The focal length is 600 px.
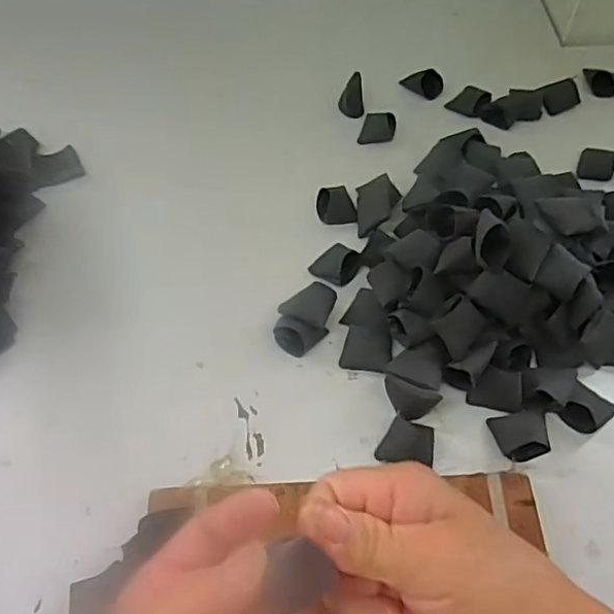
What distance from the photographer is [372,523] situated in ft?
0.76

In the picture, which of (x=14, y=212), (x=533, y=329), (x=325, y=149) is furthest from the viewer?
(x=325, y=149)

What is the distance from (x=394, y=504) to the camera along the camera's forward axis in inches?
9.44

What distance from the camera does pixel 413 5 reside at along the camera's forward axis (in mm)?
792

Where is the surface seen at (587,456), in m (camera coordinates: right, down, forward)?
(0.214, 0.114, 0.459)

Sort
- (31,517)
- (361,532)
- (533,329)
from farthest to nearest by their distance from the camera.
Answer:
(533,329) > (31,517) > (361,532)

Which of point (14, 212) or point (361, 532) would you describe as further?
point (14, 212)

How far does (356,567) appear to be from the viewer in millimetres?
225

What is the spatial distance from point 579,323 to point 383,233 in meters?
0.18

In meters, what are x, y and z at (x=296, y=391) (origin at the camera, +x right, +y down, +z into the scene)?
(-0.009, 0.069, 0.488)

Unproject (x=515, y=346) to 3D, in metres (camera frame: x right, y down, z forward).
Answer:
(0.166, 0.031, 0.477)

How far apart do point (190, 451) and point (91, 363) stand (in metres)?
0.12

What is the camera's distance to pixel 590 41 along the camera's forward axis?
2.412ft

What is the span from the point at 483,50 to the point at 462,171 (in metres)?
0.25

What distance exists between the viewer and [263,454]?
18.09 inches

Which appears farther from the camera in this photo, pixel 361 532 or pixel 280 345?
pixel 280 345

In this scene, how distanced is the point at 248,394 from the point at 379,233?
19.2cm

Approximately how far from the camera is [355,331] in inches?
19.41

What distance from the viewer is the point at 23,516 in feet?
1.42

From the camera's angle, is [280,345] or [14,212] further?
[14,212]

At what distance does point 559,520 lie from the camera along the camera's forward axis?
16.75 inches

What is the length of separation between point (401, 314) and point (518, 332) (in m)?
0.09

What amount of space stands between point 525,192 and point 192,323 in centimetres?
32.1
